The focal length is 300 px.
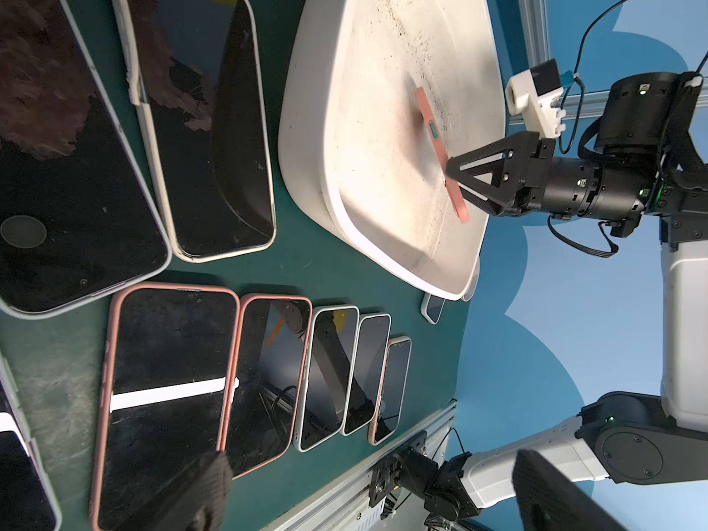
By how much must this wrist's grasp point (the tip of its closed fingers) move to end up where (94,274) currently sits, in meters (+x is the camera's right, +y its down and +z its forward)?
(-0.140, -0.053, 0.071)

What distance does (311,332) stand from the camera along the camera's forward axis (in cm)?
29.2

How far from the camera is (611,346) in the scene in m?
0.61

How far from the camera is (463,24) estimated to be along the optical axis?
0.34 meters

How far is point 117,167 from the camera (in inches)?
6.53

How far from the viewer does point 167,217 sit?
185mm

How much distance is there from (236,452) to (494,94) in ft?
1.62

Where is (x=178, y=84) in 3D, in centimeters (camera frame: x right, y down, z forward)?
(-9.8, -9.5, 18.2)

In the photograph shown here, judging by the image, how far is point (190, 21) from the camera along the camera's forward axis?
0.606ft

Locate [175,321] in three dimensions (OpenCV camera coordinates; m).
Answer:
(-0.114, 0.034, 0.195)

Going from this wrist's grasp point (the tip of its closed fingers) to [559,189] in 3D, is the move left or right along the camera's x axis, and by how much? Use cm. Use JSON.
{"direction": "right", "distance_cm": 20.0}

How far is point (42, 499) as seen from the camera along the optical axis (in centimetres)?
15.9

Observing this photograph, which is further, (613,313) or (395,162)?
(613,313)

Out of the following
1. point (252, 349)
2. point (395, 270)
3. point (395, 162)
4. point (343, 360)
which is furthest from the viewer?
point (395, 162)

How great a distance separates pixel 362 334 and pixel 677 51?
29.28 inches

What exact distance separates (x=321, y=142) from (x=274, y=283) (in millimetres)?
124

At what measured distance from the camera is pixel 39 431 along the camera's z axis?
158 millimetres

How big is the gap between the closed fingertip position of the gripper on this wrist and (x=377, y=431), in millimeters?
382

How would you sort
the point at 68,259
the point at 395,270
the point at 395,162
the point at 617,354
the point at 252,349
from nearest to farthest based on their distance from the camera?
the point at 68,259
the point at 252,349
the point at 395,270
the point at 395,162
the point at 617,354

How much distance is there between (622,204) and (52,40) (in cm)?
41.9

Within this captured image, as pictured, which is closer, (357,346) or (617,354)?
(357,346)

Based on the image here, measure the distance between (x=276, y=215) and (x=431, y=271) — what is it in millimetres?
276

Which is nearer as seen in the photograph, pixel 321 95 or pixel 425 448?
pixel 321 95

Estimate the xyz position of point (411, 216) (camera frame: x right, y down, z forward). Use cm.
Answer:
(8.1, -6.2, 41.8)

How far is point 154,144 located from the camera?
6.92 inches

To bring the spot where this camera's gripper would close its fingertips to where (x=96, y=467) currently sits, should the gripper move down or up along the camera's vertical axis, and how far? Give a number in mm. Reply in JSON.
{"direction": "down", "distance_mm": 53}

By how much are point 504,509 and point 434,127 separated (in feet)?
2.77
